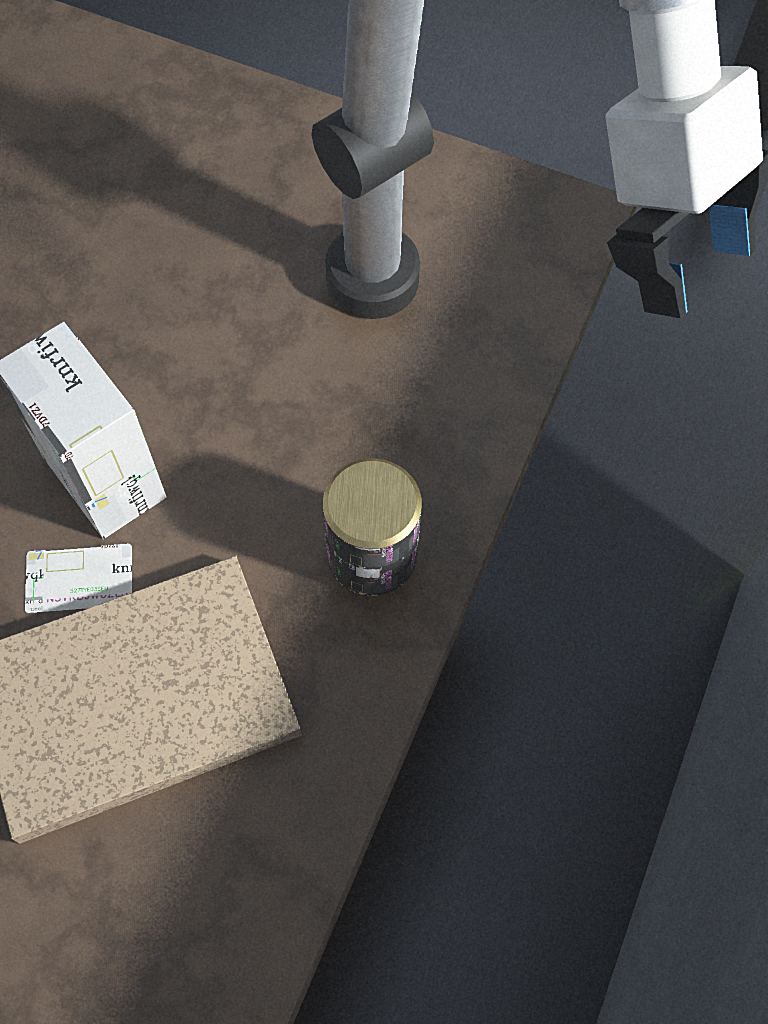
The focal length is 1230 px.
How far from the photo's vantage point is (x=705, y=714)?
163.6 cm

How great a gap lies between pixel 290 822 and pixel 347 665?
0.130 meters

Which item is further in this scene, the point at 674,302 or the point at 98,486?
the point at 98,486

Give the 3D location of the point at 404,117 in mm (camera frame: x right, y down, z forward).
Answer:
(15, -290, 902)

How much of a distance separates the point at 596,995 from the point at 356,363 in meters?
0.925

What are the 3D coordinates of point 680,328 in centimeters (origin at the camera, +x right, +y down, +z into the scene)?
(47.2, -29.2, 195.3)

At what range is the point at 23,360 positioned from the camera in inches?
35.73

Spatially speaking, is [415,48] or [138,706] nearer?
[415,48]

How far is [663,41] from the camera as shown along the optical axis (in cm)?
60.3

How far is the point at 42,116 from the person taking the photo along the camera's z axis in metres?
1.196

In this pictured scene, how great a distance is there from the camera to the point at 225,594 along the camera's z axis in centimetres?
97.3

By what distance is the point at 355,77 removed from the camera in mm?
854

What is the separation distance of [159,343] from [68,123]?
0.270m

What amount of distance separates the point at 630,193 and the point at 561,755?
1.143 meters

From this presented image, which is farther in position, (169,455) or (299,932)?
(169,455)

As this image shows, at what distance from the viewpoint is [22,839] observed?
2.984ft

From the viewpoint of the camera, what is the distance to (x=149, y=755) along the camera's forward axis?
92.1 cm

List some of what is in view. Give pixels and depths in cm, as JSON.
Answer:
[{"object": "card", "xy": [77, 577], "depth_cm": 100.3}, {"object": "can", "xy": [372, 526], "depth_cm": 90.5}]
